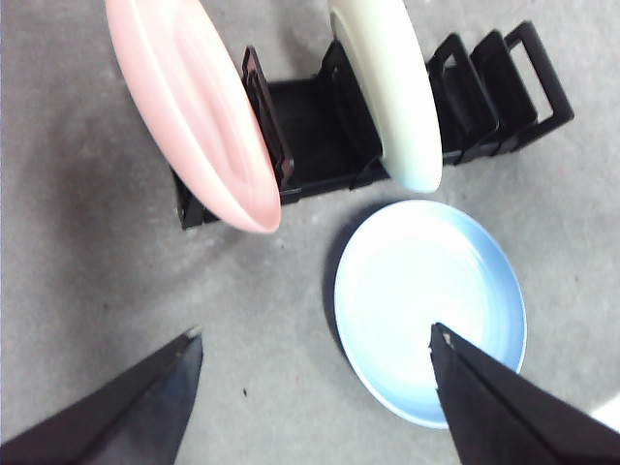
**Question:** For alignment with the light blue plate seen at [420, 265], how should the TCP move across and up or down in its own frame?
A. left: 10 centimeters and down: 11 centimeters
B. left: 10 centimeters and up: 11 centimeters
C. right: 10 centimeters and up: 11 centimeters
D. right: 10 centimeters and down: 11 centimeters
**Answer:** D

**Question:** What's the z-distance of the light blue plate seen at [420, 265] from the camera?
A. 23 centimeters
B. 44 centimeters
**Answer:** B

